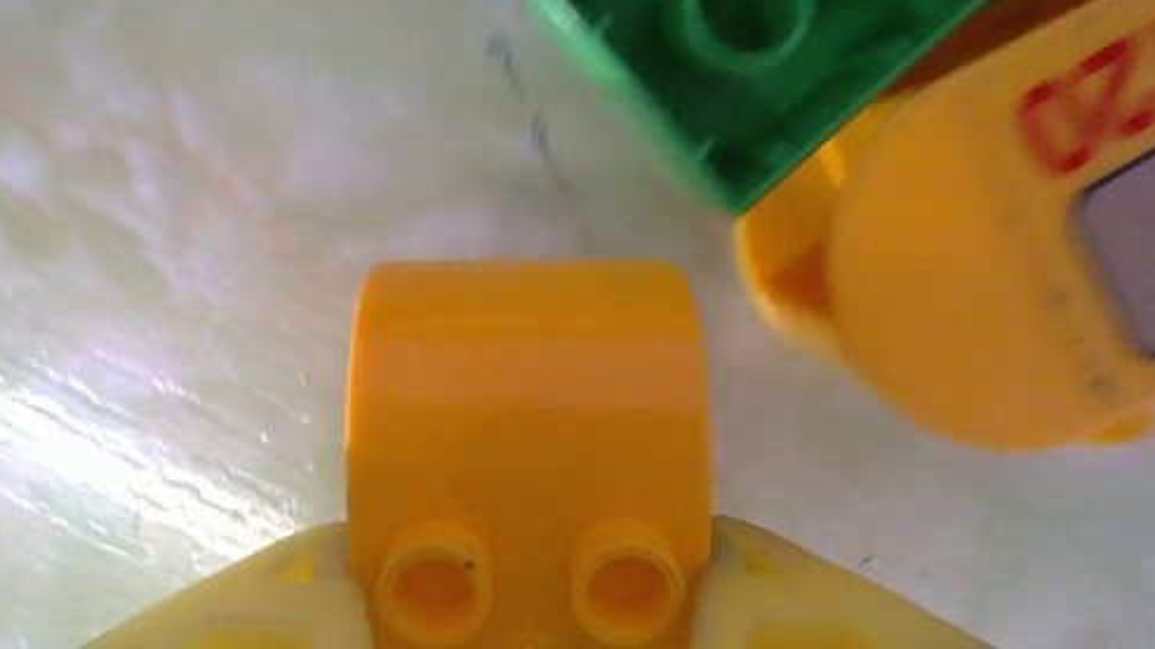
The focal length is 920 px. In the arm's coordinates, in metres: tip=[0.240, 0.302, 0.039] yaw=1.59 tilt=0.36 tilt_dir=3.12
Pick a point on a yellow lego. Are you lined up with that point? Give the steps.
Yellow lego: pixel (530, 605)
Where the gripper would land: (524, 576)
Gap right in the picture: about 0.001 m
Gap up in the picture: about 0.004 m
Picture right, in the arm's axes = (cos(yaw), sin(yaw)) = (cos(1.59), sin(1.59)) = (-0.019, 1.000)
Picture up, in the arm's axes = (-sin(yaw), cos(yaw)) = (-1.000, -0.019)
Move = gap right * picture right + gap up * picture up = 0.001 * (-0.019, 1.000) + 0.004 * (-1.000, -0.019) = (-0.004, 0.001) m
New position = tip + move = (0.240, 0.302) + (-0.004, 0.001) = (0.236, 0.303) m
Distance to move = sqrt((-0.004)^2 + 0.001^2) = 0.004 m
Lined up (within 0.02 m)? 0.004 < 0.02, so yes
